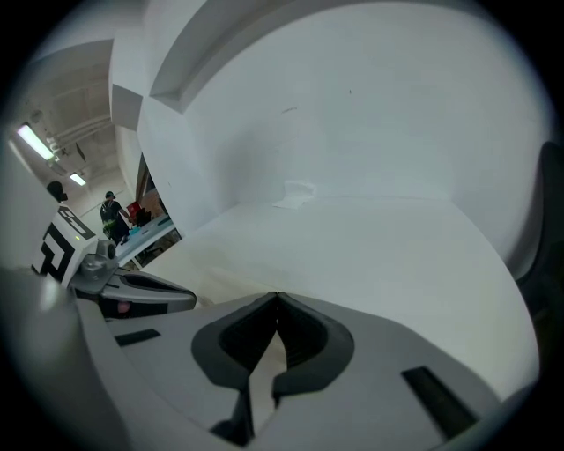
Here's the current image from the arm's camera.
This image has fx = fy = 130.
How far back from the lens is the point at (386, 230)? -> Approximately 21.0 cm.
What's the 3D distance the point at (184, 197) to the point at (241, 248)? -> Approximately 54.7 cm.
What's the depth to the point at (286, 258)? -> Approximately 22.4 cm.
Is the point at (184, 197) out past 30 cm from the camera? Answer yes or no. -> Yes.
